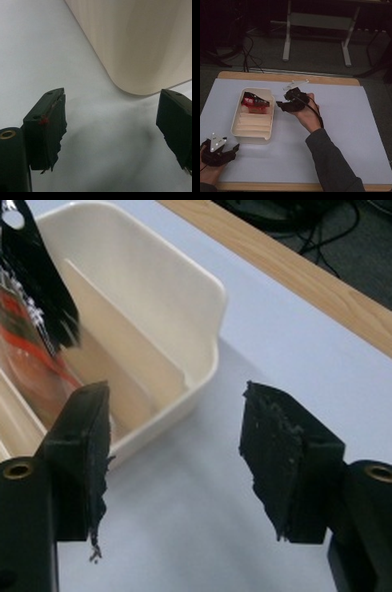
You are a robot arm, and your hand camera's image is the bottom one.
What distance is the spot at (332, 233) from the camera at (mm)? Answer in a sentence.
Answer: The spot at (332, 233) has a depth from the camera of 1527mm.
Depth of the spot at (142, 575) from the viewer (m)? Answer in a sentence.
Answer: In this image, the depth of the spot at (142, 575) is roughly 0.199m.
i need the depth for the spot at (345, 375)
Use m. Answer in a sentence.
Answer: The range from the camera to the spot at (345, 375) is 0.299m.
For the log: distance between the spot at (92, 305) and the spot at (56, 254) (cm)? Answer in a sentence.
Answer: The distance separating the spot at (92, 305) and the spot at (56, 254) is roughly 4.2cm.
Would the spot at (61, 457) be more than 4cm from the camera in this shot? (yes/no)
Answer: Yes.
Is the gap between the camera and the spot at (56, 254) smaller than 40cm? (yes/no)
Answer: Yes.
